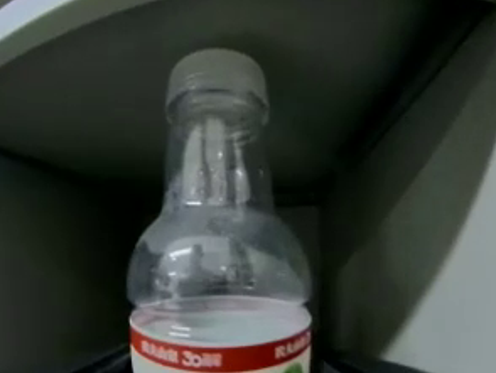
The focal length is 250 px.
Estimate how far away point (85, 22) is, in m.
0.058
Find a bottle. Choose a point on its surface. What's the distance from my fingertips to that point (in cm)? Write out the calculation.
Where the fingertips would meet: at (204, 343), depth ≈ 10.7 cm
Bottle: at (218, 286), depth ≈ 6.8 cm
Ahead = object depth - fingertip depth = 6.8 - 10.7 = -3.9 cm
Right of the fingertips ≈ 0.6 cm
Down from the fingertips ≈ -3.6 cm
Total distance = sqrt(ahead^2 + right^2 + down^2) = sqrt((-3.9)^2 + 0.6^2 + (-3.6)^2) = 5.3 cm
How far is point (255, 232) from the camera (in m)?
0.075
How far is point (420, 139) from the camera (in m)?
0.094
